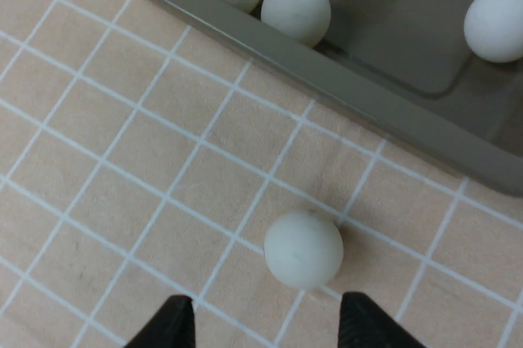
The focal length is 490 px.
A gripper closing on the ball at (304,246) needs an opening of about 3.9cm.
